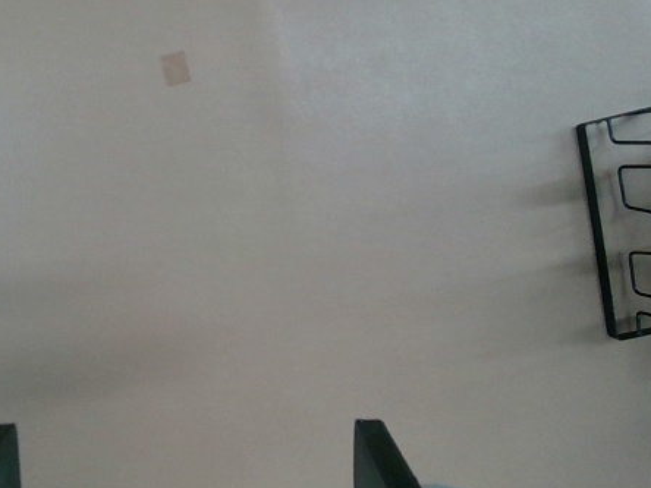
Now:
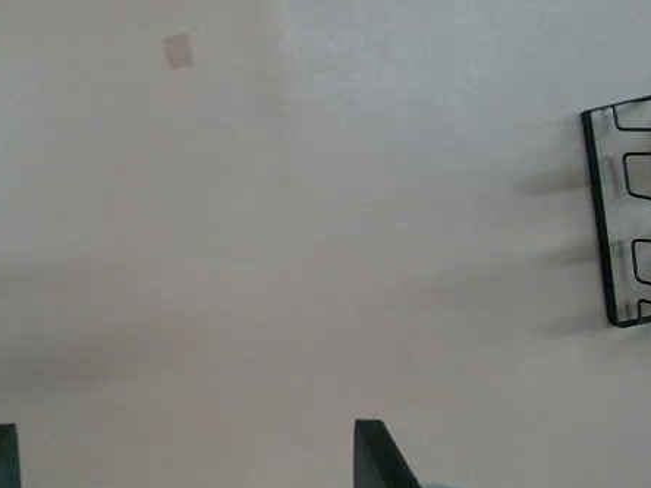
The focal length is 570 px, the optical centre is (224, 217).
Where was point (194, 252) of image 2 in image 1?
[192, 267]
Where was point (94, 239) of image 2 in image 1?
[93, 255]
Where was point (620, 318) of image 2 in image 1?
[620, 330]
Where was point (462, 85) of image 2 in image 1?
[457, 100]
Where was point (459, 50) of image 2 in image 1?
[454, 65]
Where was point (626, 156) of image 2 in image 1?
[621, 168]
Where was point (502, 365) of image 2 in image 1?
[501, 378]
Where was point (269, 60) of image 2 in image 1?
[265, 77]
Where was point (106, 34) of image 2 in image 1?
[104, 52]
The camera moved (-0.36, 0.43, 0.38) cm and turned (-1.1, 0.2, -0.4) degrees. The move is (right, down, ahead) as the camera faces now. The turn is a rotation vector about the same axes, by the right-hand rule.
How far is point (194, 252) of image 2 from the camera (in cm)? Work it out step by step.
In image 1: (192, 267)
Lens distortion: small
Without the rotation = (192, 267) rotated by (1.1, -0.2, 0.4) degrees = (190, 256)
Disparity in x = 190 - 194 = -4 px, too small to triangulate
Estimated depth ≈ 56.2 cm
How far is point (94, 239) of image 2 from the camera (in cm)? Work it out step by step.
In image 1: (93, 255)
Lens distortion: small
Without the rotation = (93, 255) rotated by (1.1, -0.2, 0.4) degrees = (91, 243)
Disparity in y = 243 - 239 = 4 px, too small to triangulate
Estimated depth ≈ 55.7 cm
